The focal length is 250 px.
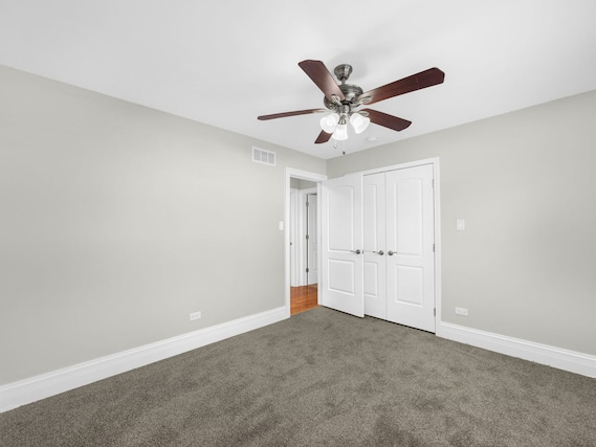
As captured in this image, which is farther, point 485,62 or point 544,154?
point 544,154

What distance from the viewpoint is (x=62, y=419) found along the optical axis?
1662 mm

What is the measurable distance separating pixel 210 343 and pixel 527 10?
376 cm

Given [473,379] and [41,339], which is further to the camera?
[473,379]

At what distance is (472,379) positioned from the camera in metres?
2.31

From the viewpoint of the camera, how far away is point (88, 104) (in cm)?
213

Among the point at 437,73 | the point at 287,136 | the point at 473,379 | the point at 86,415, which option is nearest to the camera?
the point at 437,73

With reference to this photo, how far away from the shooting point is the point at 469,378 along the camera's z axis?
2.33 meters

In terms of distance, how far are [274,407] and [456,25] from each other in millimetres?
2829

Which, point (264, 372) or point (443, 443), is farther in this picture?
point (264, 372)

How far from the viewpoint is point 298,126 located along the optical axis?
3038mm

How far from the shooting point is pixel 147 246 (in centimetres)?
245

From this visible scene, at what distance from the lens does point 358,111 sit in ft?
6.45

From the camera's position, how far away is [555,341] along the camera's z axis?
2.58 metres

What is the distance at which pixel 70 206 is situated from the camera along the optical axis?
2.02m

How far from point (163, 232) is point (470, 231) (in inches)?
136

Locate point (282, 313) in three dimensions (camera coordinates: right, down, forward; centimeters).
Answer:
(-25, 133, 372)

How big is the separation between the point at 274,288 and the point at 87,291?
7.21 feet

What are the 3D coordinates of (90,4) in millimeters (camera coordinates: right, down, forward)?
(-1171, -1231, 1352)

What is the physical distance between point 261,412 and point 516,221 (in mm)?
3066

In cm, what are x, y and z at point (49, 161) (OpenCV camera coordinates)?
(-203, -50, 194)

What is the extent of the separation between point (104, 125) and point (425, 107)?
3.12 metres

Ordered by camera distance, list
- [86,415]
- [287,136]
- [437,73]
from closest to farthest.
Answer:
[437,73]
[86,415]
[287,136]
